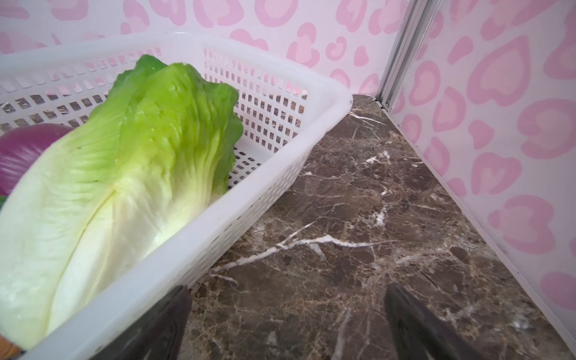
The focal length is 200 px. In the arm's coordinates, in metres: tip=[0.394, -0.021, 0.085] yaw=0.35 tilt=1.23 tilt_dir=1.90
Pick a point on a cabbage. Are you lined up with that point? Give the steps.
Cabbage: at (118, 184)
Spot straight below the gripper: (280, 329)
Offset right in the image ≈ -0.089 m
Offset up in the image ≈ 0.046 m
Image right, in the arm's axes = (cos(yaw), sin(yaw)) = (cos(0.35), sin(0.35)) = (0.939, 0.343)
Image up, in the arm's axes = (-sin(yaw), cos(yaw)) = (-0.343, 0.939)
Move = offset right × image right + offset up × image up = -0.089 × (0.939, 0.343) + 0.046 × (-0.343, 0.939) = (-0.099, 0.013) m
Goal = tip + move = (0.394, -0.021) + (-0.099, 0.013) = (0.295, -0.008) m
Length of the move = √((-0.099)² + 0.013²) = 0.100 m
Lined up (within 0.02 m)? 0.100 ≥ 0.02, so no
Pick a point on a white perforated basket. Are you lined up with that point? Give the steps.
White perforated basket: at (57, 81)
Spot straight below the gripper: (280, 329)
Offset right in the image ≈ -0.224 m
Offset up in the image ≈ 0.179 m
Image right, in the arm's axes = (cos(yaw), sin(yaw)) = (cos(0.35), sin(0.35)) = (0.939, 0.343)
Image up, in the arm's axes = (-sin(yaw), cos(yaw)) = (-0.343, 0.939)
Move = offset right × image right + offset up × image up = -0.224 × (0.939, 0.343) + 0.179 × (-0.343, 0.939) = (-0.272, 0.091) m
Goal = tip + move = (0.394, -0.021) + (-0.272, 0.091) = (0.122, 0.070) m
Length of the move = √((-0.272)² + 0.091²) = 0.287 m
Lined up (within 0.02 m)? 0.287 ≥ 0.02, so no
